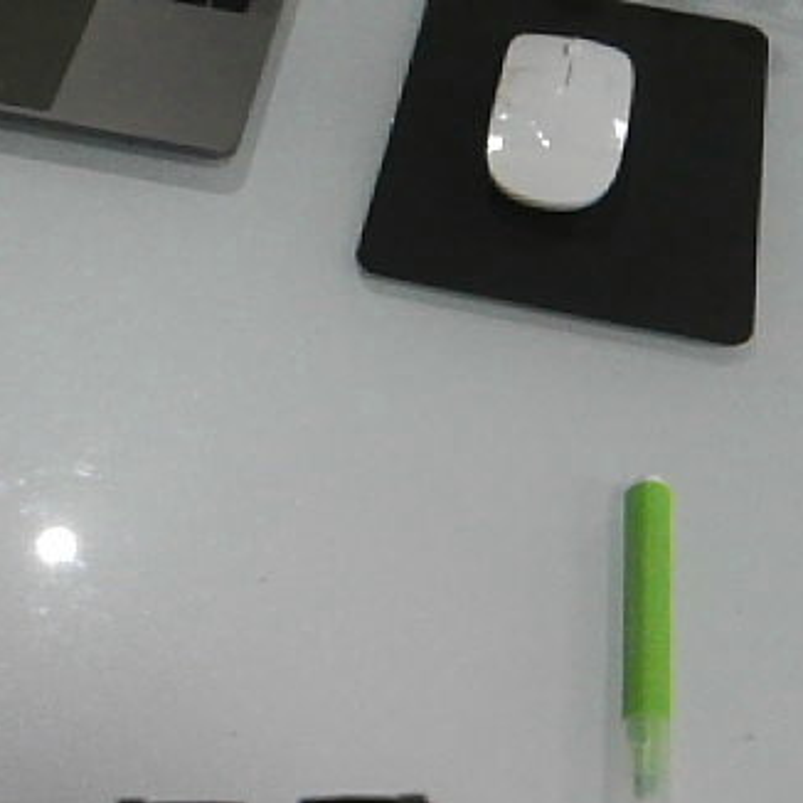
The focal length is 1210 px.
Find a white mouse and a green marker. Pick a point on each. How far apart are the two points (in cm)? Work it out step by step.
White mouse: at (565, 87), depth ~ 53.0 cm
Green marker: at (646, 503), depth ~ 43.4 cm
Offset in the image plane ~ 18.5 cm
Depth offset = 53.0 - 43.4 = 9.6 cm
Distance = sqrt(offset in the image plane**2 + depth offset**2) = sqrt(18.5**2 + 9.6**2) = 20.8 cm
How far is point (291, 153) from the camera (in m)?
0.54
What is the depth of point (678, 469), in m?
0.46
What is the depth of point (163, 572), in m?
0.43
